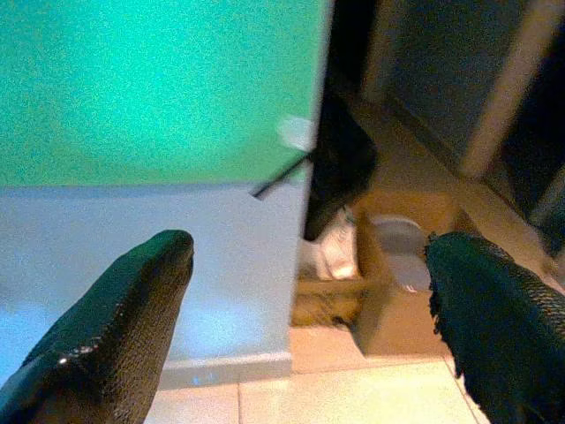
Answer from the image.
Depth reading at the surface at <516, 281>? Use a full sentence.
The surface at <516, 281> has a depth from the camera of 70 mm.
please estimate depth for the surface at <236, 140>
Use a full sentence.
The surface at <236, 140> sits 470 mm from the camera.
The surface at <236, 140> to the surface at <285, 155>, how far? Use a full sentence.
In the real scene, the surface at <236, 140> and the surface at <285, 155> are separated by 71 mm, point to point.
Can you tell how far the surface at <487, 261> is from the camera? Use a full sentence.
The surface at <487, 261> sits 78 mm from the camera.
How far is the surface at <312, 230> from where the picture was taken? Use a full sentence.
Measured from the camera, the surface at <312, 230> is 663 mm away.
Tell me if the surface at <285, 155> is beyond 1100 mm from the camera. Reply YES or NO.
NO
